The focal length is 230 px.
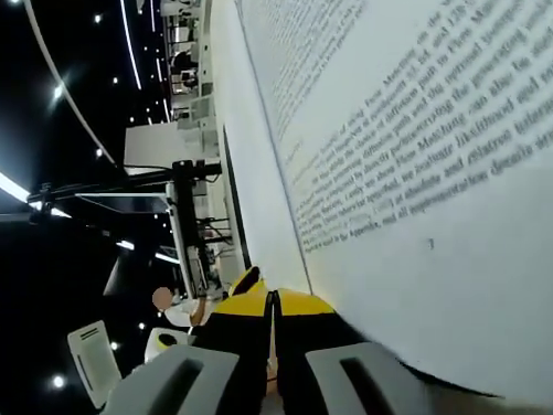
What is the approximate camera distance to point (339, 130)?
0.210 feet

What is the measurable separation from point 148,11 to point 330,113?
664.4 cm

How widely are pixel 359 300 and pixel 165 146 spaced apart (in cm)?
468.0

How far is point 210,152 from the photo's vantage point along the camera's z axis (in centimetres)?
414.8

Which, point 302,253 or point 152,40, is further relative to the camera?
point 152,40

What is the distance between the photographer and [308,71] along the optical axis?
0.073 m

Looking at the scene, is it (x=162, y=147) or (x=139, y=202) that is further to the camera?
(x=162, y=147)

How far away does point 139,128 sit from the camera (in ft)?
13.469

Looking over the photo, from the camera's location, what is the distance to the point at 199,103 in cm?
281.5

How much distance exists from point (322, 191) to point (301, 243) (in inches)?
1.40

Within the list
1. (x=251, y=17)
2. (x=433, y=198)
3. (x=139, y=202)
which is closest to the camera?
(x=433, y=198)

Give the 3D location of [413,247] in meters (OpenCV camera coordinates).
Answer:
(0.029, 0.009, 0.044)

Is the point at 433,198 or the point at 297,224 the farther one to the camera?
the point at 297,224

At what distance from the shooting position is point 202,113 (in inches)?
118.15

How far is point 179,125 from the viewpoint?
341.6 centimetres

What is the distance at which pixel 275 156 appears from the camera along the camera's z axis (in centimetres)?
12.7

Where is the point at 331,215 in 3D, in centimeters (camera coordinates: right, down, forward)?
(1.9, 0.3, 7.8)

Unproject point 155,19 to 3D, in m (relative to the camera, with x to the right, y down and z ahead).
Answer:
(-3.001, -4.623, 3.751)

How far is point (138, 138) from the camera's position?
13.215ft

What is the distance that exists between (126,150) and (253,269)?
194.04 inches

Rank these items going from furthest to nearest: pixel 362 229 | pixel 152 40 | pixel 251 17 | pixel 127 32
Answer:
pixel 152 40 → pixel 127 32 → pixel 251 17 → pixel 362 229

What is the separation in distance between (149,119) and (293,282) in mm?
5919

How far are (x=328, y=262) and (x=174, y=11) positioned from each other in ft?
21.509
